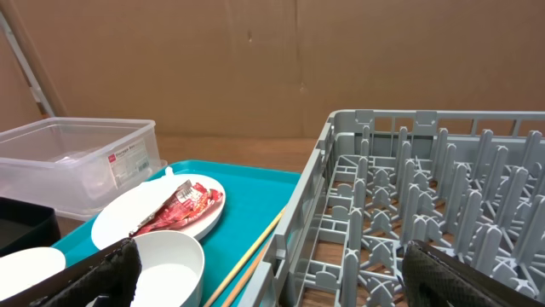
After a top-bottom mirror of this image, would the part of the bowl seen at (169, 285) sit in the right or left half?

Left

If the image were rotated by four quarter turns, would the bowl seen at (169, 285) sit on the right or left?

Left

